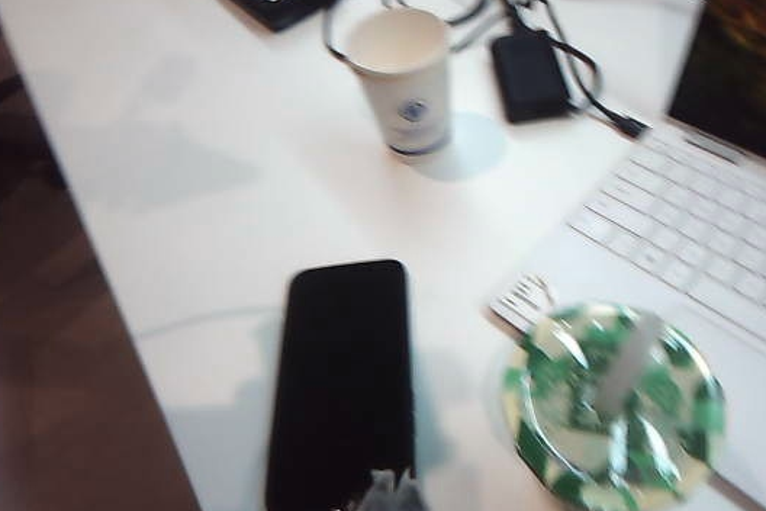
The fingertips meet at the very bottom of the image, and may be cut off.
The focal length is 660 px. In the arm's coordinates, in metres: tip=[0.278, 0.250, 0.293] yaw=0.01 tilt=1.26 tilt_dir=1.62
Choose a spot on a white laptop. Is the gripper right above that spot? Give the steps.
White laptop: at (749, 222)
Spot straight below the gripper: below the image
Offset right in the image ≈ 0.165 m
Offset up in the image ≈ 0.253 m
Image right, in the arm's axes = (cos(yaw), sin(yaw)) = (cos(0.01), sin(0.01)) = (1.000, 0.010)
Image up, in the arm's axes = (-sin(yaw), cos(yaw)) = (-0.010, 1.000)
Move = offset right × image right + offset up × image up = 0.165 × (1.000, 0.010) + 0.253 × (-0.010, 1.000) = (0.162, 0.255) m
New position = tip + move = (0.278, 0.250) + (0.162, 0.255) = (0.440, 0.505) m
Length of the move = √(0.162² + 0.255²) = 0.302 m
Lined up (within 0.02 m)? 0.302 ≥ 0.02, so no
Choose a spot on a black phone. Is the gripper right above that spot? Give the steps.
Black phone: at (343, 410)
Spot straight below the gripper: below the image
Offset right in the image ≈ -0.090 m
Offset up in the image ≈ 0.134 m
Image right, in the arm's axes = (cos(yaw), sin(yaw)) = (cos(0.01), sin(0.01)) = (1.000, 0.010)
Image up, in the arm's axes = (-sin(yaw), cos(yaw)) = (-0.010, 1.000)
Move = offset right × image right + offset up × image up = -0.090 × (1.000, 0.010) + 0.134 × (-0.010, 1.000) = (-0.091, 0.133) m
New position = tip + move = (0.278, 0.250) + (-0.091, 0.133) = (0.187, 0.383) m
Length of the move = √((-0.091)² + 0.133²) = 0.161 m
Lined up (within 0.02 m)? 0.161 ≥ 0.02, so no
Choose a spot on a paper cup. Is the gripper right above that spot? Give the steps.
Paper cup: at (401, 47)
Spot straight below the gripper: below the image
Offset right in the image ≈ -0.060 m
Offset up in the image ≈ 0.381 m
Image right, in the arm's axes = (cos(yaw), sin(yaw)) = (cos(0.01), sin(0.01)) = (1.000, 0.010)
Image up, in the arm's axes = (-sin(yaw), cos(yaw)) = (-0.010, 1.000)
Move = offset right × image right + offset up × image up = -0.060 × (1.000, 0.010) + 0.381 × (-0.010, 1.000) = (-0.064, 0.380) m
New position = tip + move = (0.278, 0.250) + (-0.064, 0.380) = (0.214, 0.630) m
Length of the move = √((-0.064)² + 0.380²) = 0.385 m
Lined up (within 0.02 m)? 0.385 ≥ 0.02, so no
